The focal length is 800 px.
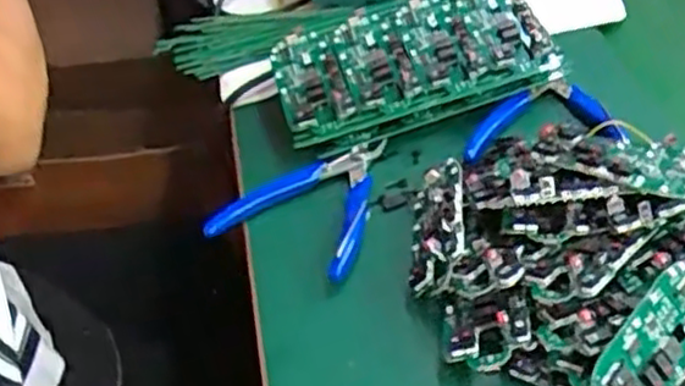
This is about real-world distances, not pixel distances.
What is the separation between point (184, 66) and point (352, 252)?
28.3cm

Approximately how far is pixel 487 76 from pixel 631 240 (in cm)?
18.6

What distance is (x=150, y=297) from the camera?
775 millimetres

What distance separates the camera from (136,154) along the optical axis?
3.131ft

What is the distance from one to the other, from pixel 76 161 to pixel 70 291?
20.9 cm

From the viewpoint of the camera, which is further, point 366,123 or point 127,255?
point 127,255

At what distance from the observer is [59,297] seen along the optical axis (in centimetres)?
80.2

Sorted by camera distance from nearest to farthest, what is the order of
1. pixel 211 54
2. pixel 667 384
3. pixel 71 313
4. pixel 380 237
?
pixel 667 384
pixel 380 237
pixel 211 54
pixel 71 313

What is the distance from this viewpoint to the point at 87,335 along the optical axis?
760mm

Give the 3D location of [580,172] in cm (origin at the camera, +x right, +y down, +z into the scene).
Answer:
(12.8, -1.1, 41.8)

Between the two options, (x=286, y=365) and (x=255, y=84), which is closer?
(x=286, y=365)

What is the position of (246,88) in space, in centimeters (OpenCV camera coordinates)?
(-7.3, -8.1, 62.9)

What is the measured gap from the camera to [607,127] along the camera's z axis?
506mm

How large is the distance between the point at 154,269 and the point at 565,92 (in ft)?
1.42

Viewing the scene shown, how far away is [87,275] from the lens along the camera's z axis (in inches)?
32.07

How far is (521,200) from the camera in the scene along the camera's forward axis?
42.0cm

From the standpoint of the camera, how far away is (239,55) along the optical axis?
682 mm

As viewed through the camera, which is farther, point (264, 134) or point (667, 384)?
point (264, 134)

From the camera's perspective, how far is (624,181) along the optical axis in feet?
1.33

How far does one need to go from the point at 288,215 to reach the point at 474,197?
13.1cm

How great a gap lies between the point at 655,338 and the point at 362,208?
0.655 feet

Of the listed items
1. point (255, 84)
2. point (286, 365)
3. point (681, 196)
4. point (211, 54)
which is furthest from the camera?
point (211, 54)

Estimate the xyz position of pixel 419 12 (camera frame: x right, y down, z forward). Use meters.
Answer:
(0.058, -0.136, 0.597)
